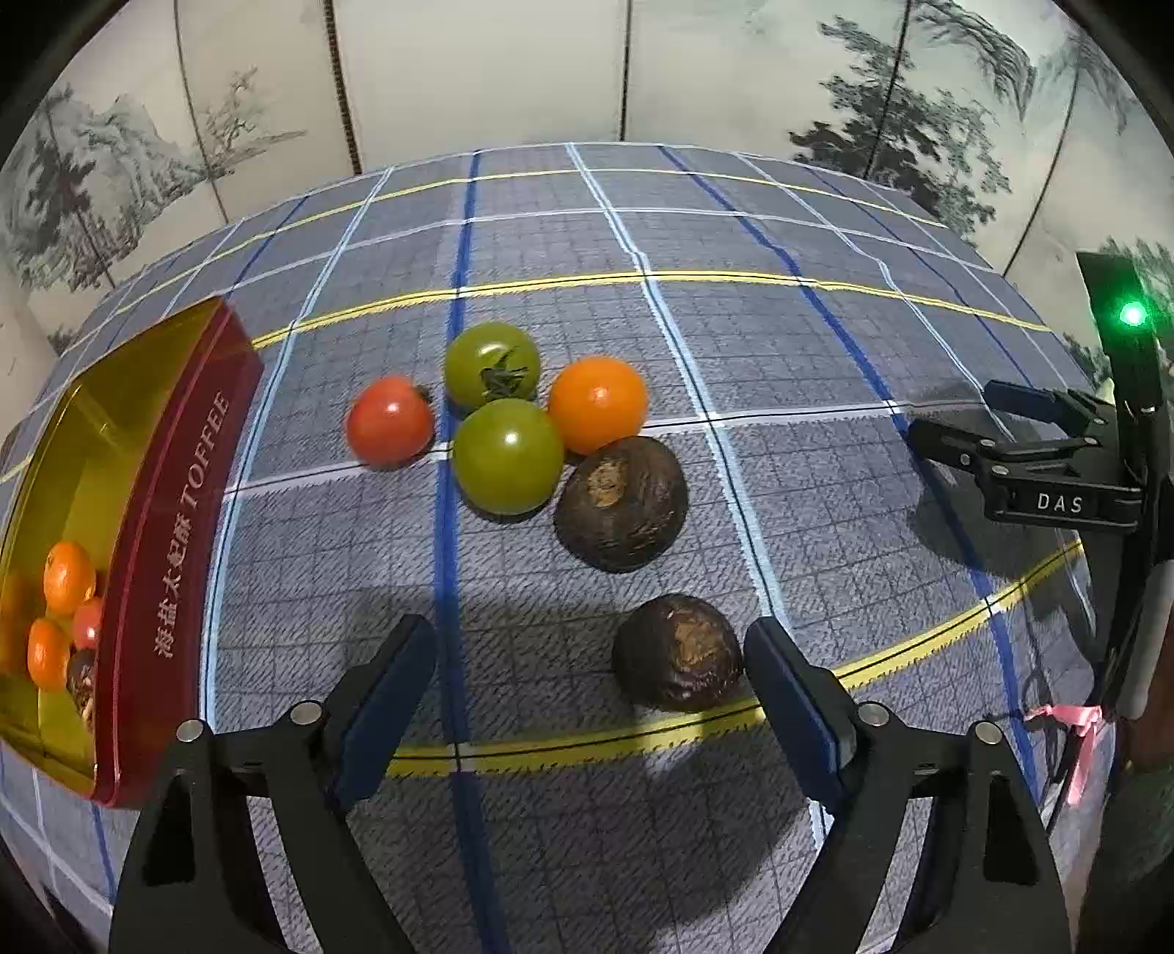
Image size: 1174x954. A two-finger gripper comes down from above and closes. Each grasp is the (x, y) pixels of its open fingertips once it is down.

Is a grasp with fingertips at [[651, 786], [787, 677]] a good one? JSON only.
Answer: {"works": false, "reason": "slips"}

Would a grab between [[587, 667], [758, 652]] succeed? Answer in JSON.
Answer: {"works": true}

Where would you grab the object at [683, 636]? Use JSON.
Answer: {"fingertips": [[586, 599], [763, 715]]}

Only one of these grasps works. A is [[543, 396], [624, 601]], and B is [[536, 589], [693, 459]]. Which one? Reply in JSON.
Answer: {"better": "B", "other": "blocked"}

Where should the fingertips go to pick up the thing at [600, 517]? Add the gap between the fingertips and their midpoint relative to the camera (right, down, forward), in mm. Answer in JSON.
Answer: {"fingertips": [[435, 485], [701, 493]], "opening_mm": 90, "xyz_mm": [-7, -2, 148]}

